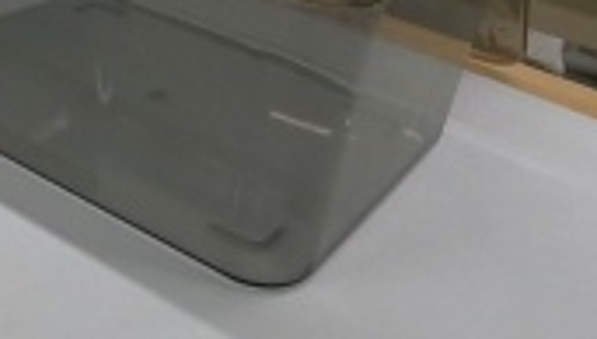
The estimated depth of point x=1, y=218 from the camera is 25.1 cm.
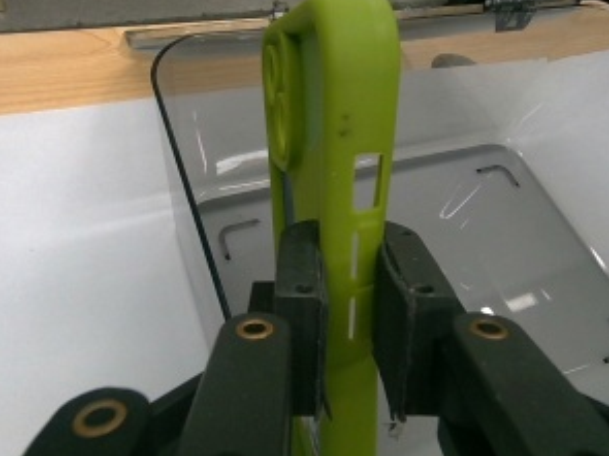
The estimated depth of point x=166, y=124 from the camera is 13.1 cm.
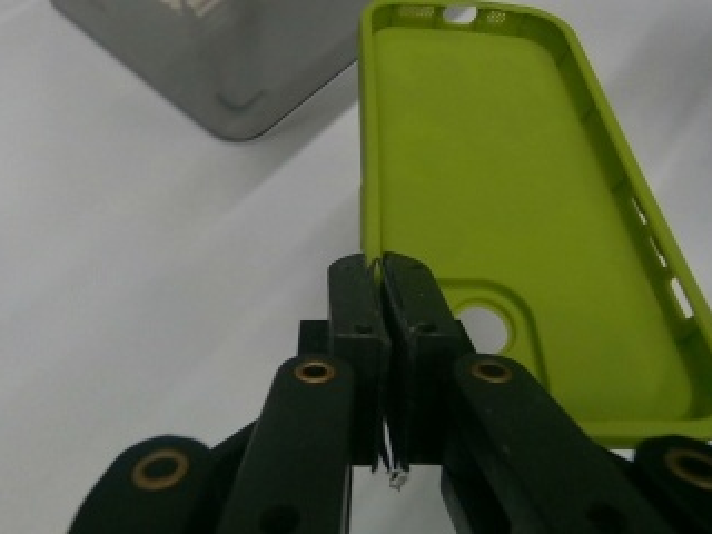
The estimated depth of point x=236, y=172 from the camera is 23.9 cm.
